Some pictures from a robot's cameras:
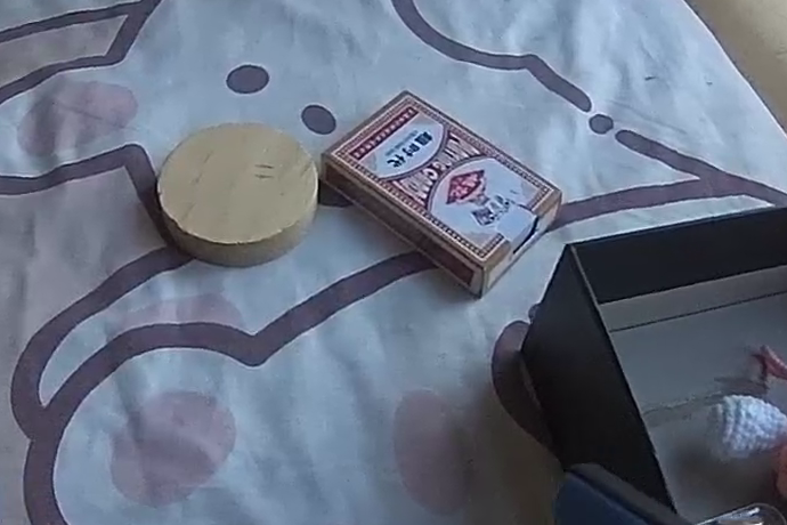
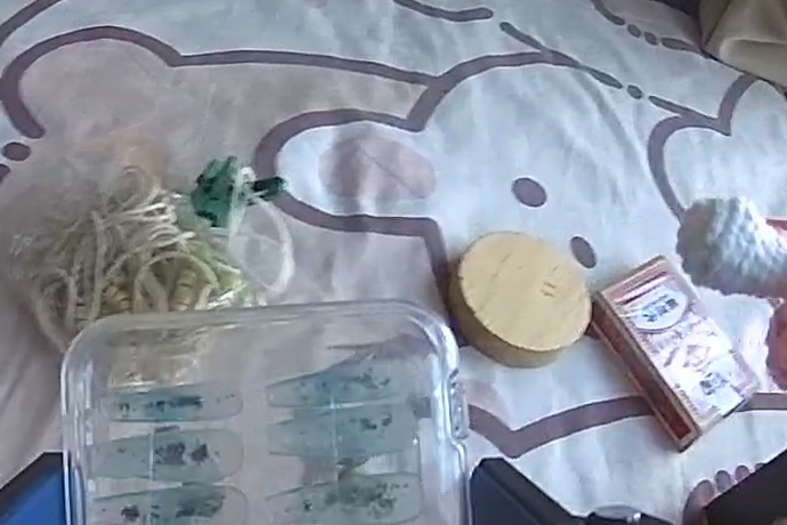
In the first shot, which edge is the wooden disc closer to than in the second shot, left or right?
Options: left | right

left

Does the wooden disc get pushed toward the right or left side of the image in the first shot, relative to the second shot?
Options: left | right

left

